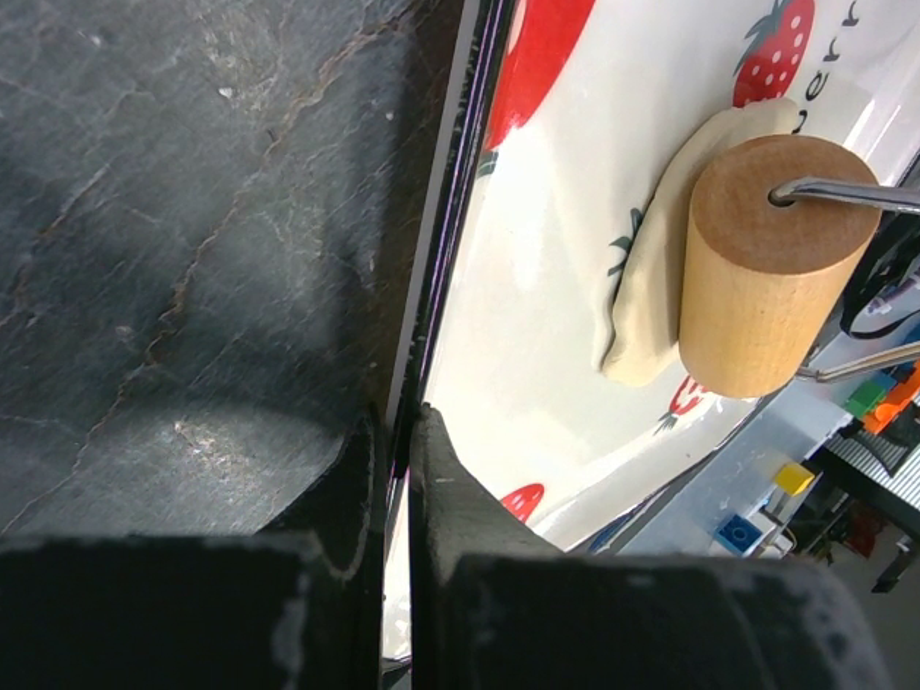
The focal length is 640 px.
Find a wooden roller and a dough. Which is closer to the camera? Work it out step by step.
Wooden roller: pixel (774, 255), depth ~ 15.5 cm
Dough: pixel (641, 353), depth ~ 21.3 cm
Compare the depths: 15.5 < 21.3
Closer: wooden roller
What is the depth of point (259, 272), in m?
0.107
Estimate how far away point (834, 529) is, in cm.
389.4
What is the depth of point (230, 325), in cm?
11.0
